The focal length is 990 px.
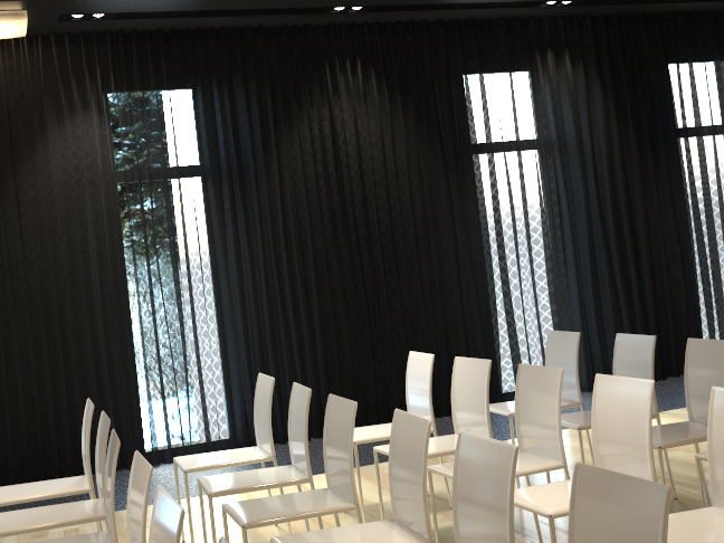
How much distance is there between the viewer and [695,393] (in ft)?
16.6

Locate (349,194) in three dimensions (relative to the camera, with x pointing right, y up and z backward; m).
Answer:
(-0.11, 0.65, -8.36)

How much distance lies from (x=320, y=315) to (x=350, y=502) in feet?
13.5

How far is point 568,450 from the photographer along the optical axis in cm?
687

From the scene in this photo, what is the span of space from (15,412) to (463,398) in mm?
3869

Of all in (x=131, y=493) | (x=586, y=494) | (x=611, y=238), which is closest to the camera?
(x=586, y=494)

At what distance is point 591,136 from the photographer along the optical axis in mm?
9179

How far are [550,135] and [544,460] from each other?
5052 mm

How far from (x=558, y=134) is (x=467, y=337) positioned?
2.06 m

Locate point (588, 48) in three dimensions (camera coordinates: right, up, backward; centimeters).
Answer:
(211, 208, -927)

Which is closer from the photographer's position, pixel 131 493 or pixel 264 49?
pixel 131 493

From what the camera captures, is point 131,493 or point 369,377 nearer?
point 131,493

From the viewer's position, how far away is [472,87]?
886cm

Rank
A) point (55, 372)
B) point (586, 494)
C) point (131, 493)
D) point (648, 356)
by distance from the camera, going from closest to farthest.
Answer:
point (586, 494), point (131, 493), point (648, 356), point (55, 372)

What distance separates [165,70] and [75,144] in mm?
930

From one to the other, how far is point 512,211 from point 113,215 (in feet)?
11.5

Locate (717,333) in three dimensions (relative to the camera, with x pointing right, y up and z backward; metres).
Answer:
(3.39, -0.59, -9.68)

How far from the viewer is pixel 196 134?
7.91 m

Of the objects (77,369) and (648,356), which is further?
(77,369)

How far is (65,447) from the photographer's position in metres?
7.48

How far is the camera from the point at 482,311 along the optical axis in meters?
8.87

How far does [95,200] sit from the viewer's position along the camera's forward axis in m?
7.65

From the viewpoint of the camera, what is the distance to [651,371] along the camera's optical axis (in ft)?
17.7
